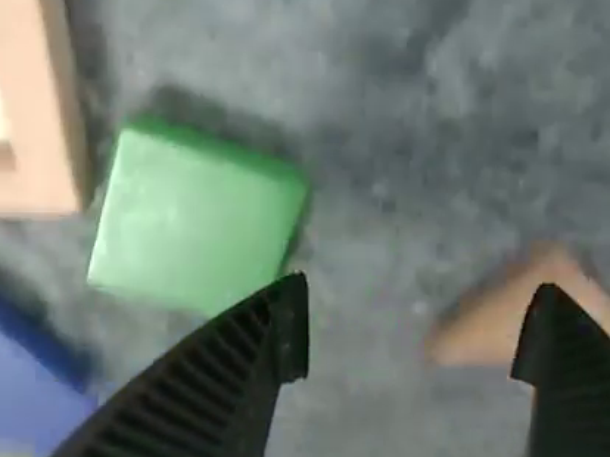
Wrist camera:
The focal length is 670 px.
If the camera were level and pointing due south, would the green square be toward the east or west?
east
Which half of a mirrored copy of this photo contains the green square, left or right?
right
